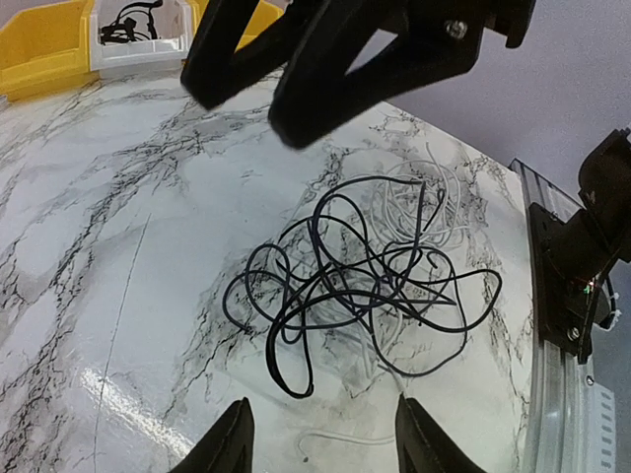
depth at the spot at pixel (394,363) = 18 cm
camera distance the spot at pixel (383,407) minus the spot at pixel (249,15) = 9 cm
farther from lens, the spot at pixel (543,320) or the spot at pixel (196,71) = the spot at pixel (543,320)
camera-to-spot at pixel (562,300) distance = 25 cm
